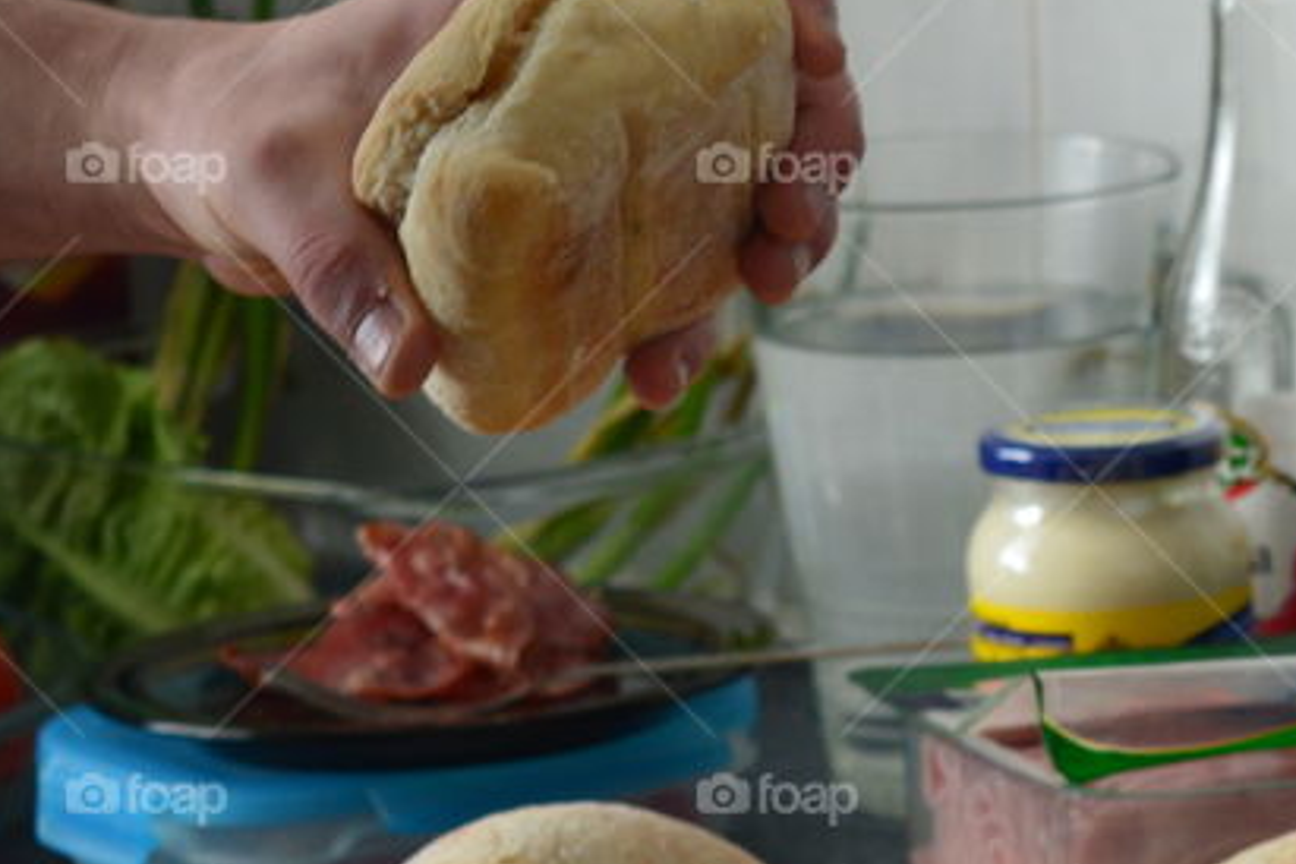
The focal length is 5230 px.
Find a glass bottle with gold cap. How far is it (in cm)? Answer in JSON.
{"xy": [1278, 247], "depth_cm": 143.2}
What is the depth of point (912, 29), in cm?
158.8
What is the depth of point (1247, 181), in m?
1.431
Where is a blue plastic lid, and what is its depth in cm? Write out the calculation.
Position in the image: (228, 793)
Endpoints: (33, 805), (733, 755)
Apparent span = √((733 − 33)² + (805 − 755)²) = 702 px
Real span ≈ 18.3 cm
Distance from the camera = focal length × real span / apparent span = 5230 × 18.3 / 702 = 136.3 cm
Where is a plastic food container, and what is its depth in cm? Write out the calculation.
Position in the image: (320, 824)
Endpoints: (55, 849), (755, 748)
Apparent span = √((755 − 55)² + (849 − 748)²) = 707 px
Real span ≈ 18.4 cm
Distance from the camera = focal length × real span / apparent span = 5230 × 18.4 / 707 = 136.1 cm
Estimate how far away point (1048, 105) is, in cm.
156.1
